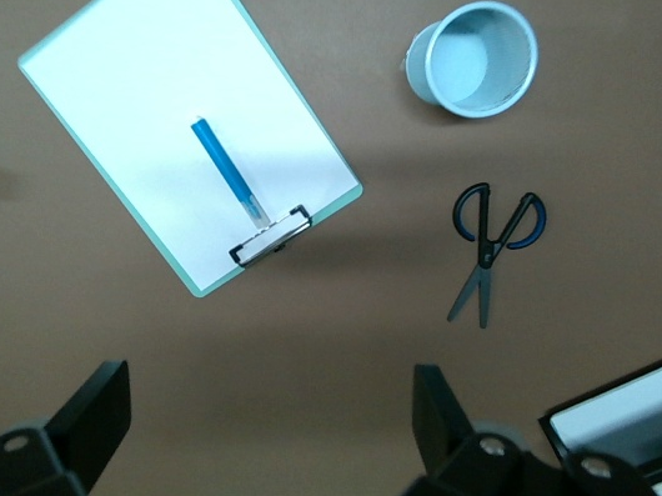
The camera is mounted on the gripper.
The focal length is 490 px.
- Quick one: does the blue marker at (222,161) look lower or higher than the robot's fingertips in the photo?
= higher
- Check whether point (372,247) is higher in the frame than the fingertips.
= yes
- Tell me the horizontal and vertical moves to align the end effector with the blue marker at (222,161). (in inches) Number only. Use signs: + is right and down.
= (-3, -2)
